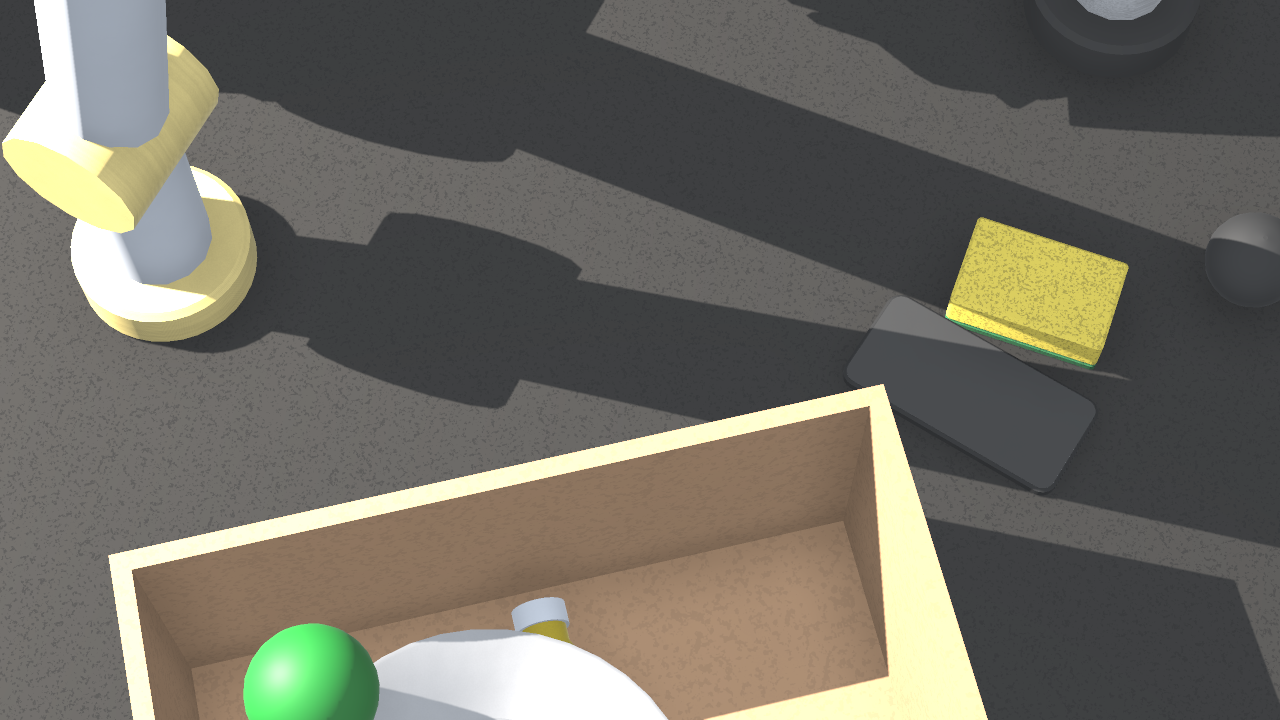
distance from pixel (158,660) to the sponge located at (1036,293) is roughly 0.55 m
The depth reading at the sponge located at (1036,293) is 1.35 m.
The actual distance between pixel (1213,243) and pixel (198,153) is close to 0.62 m.
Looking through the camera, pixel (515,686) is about 1.20 m away.
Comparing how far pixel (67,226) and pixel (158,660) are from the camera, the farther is pixel (67,226).
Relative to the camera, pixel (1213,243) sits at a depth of 1.36 m.
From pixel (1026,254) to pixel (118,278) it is 0.54 m.
